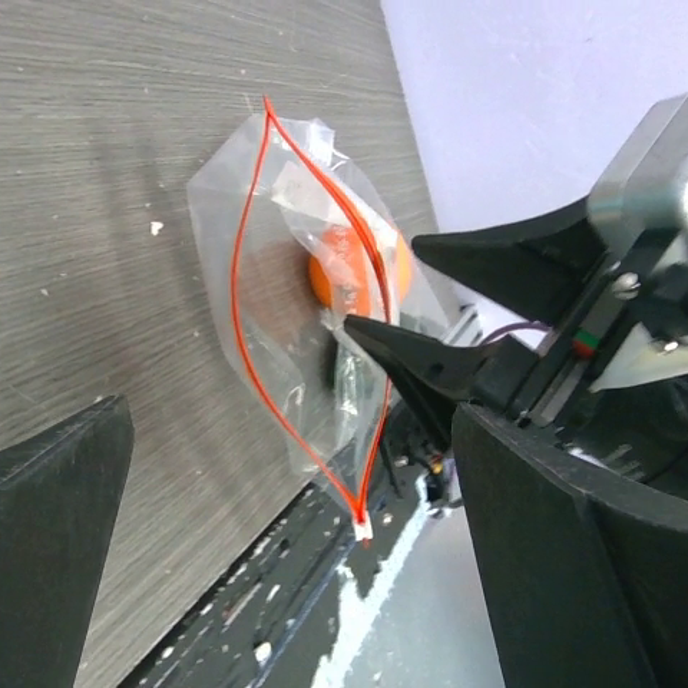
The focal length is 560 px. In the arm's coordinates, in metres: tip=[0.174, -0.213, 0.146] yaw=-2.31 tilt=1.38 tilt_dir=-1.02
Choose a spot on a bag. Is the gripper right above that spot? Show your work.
Bag: at (297, 273)
Spot straight below the gripper: (8, 452)
Gap right in the picture ~ 0.196 m
Gap up in the picture ~ 0.164 m
Picture right, in the arm's axes = (cos(yaw), sin(yaw)) = (cos(-2.31), sin(-2.31)) = (-0.674, -0.739)
Picture up, in the arm's axes = (-sin(yaw), cos(yaw)) = (0.739, -0.674)
Move = gap right * picture right + gap up * picture up = 0.196 * (-0.674, -0.739) + 0.164 * (0.739, -0.674) = (-0.011, -0.255) m
New position = tip + move = (0.174, -0.213) + (-0.011, -0.255) = (0.163, -0.468) m
Length of the move = sqrt((-0.011)**2 + (-0.255)**2) = 0.255 m
Lined up (within 0.02 m)? 0.255 >= 0.02, so no
